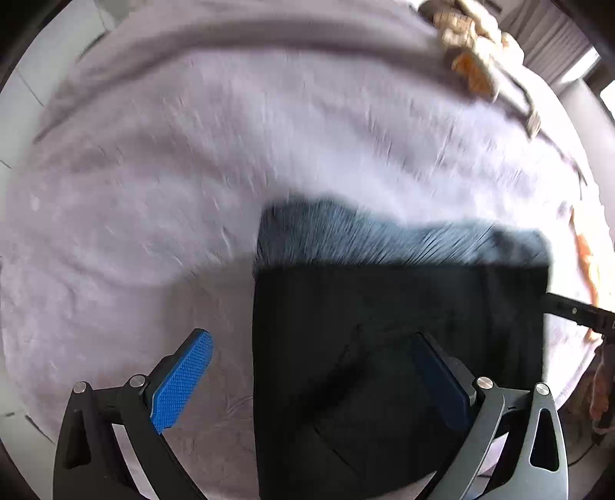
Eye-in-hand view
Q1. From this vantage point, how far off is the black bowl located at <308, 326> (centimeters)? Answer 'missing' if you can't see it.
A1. missing

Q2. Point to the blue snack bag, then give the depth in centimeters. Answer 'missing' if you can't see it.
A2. missing

Q3. Pixel <451, 407> is how far from the camera (centimeters)?
A3. It's about 6.1cm away.

Q4. What's the spatial distance between the pale lilac embossed bedspread located at <154, 173> and pixel <236, 210> (centimeters)? Answer 'missing' if you can't see it.
A4. Around 10.0cm.

